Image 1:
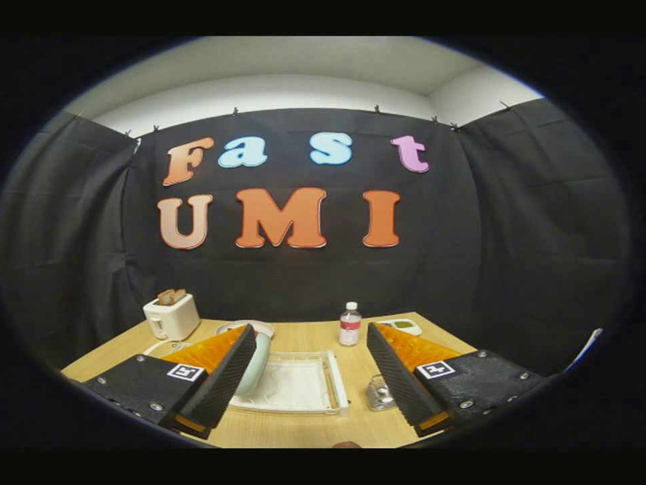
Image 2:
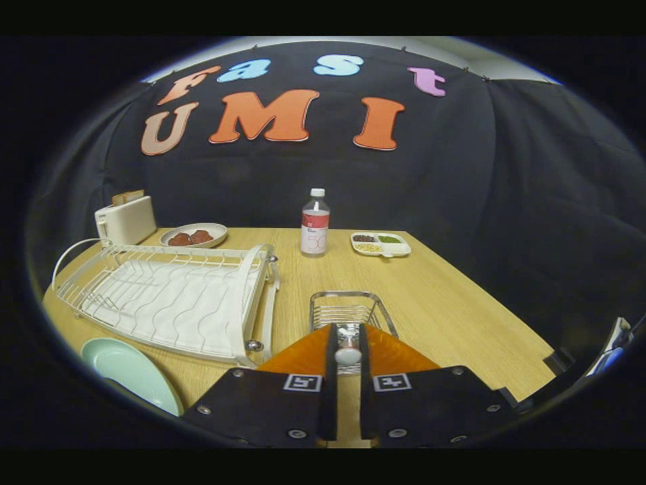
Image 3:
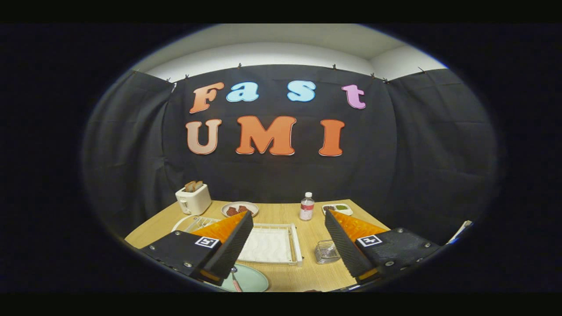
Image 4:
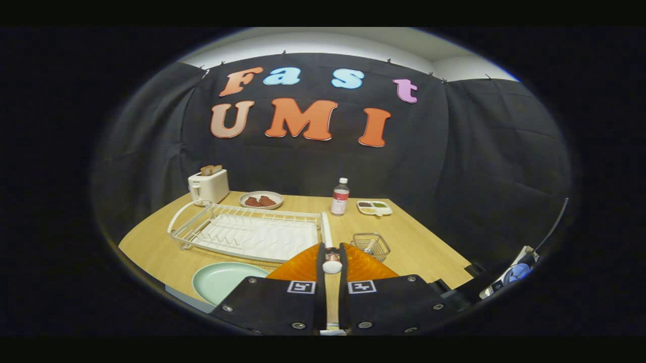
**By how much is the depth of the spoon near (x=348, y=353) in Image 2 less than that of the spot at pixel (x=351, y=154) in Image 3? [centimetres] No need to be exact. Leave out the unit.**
74

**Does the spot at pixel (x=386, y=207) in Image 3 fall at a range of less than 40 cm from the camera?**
No

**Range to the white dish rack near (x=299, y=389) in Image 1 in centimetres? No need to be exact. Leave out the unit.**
38

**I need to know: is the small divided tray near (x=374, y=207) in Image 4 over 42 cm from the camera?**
Yes

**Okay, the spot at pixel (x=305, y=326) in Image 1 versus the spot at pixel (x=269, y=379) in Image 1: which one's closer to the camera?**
spot at pixel (x=269, y=379) in Image 1

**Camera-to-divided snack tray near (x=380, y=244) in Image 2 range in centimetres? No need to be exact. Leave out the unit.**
56

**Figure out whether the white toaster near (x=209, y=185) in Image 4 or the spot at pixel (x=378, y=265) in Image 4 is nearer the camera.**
spot at pixel (x=378, y=265) in Image 4

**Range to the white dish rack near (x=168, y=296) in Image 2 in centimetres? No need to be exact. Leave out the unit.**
30

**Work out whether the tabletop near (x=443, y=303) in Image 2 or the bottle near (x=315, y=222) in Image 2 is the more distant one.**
bottle

